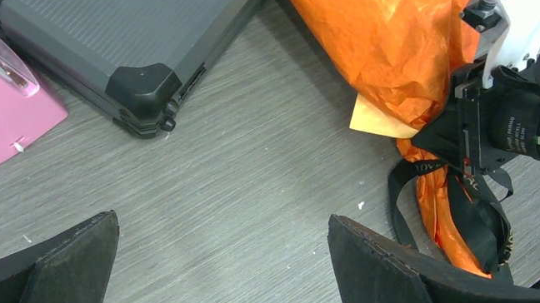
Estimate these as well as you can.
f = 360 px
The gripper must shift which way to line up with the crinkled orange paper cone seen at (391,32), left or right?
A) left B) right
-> B
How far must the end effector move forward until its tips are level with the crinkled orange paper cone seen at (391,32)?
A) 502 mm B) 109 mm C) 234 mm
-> C
